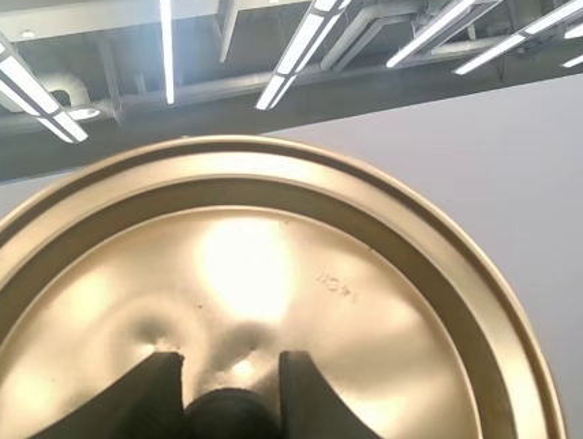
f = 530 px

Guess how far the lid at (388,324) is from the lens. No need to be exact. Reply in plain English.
From the viewpoint of this photo, the lid at (388,324) is 151 mm away.
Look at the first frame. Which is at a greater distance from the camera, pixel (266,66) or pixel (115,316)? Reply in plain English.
Between pixel (266,66) and pixel (115,316), the one lying at greater depth is pixel (266,66).
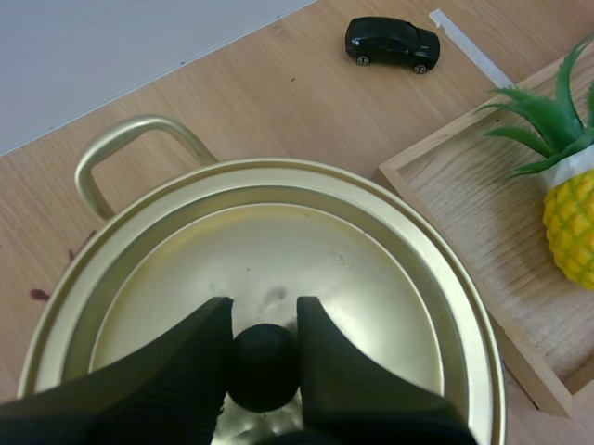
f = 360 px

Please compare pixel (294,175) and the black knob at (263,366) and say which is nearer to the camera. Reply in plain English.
Out of pixel (294,175) and the black knob at (263,366), closest to the camera is the black knob at (263,366).
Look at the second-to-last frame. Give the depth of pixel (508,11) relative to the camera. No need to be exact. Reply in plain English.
Pixel (508,11) lies at roughly 4212 mm from the camera.
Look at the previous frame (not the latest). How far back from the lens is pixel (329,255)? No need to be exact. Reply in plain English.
The camera sees pixel (329,255) at a depth of 157 mm.
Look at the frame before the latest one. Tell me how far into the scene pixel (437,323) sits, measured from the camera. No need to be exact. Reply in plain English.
The range from the camera to pixel (437,323) is 152 mm.
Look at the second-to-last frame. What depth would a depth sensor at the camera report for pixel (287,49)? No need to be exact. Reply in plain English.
The distance from the camera to pixel (287,49) is 3654 mm.
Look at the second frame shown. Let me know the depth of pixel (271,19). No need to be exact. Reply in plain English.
The depth of pixel (271,19) is 276 mm.
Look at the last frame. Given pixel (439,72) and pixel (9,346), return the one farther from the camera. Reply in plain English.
Between pixel (9,346) and pixel (439,72), the one that lies farther from the camera is pixel (439,72).
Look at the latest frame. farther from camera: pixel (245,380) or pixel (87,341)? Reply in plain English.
As for pixel (245,380) and pixel (87,341), the farther away is pixel (87,341).
